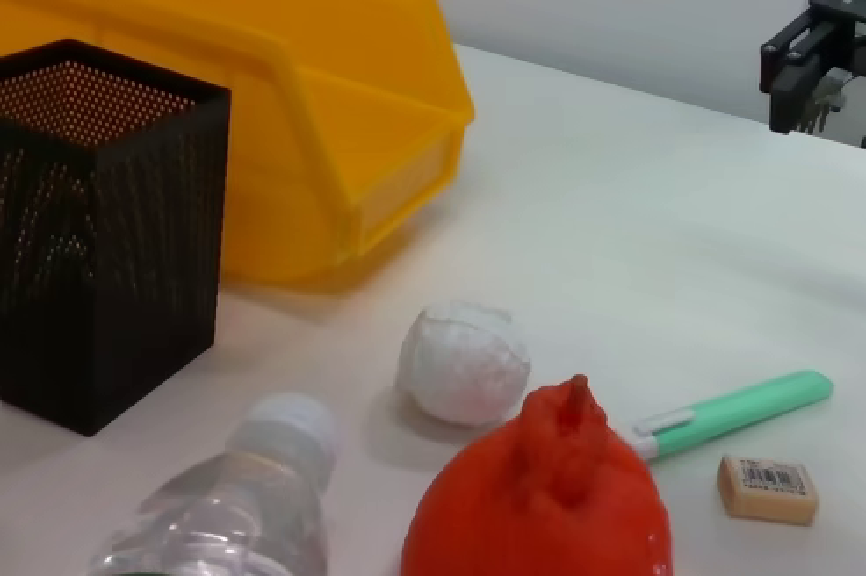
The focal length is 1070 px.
### Give your best guess for how wide the paper ball @ (462,360) is. (in millimetres)
48 mm

### Q: distance between the paper ball @ (462,360) and the bin @ (329,50) in millimetres?
232 mm

### Need the farther of the bin @ (329,50) and the paper ball @ (462,360) from the camera.
the bin

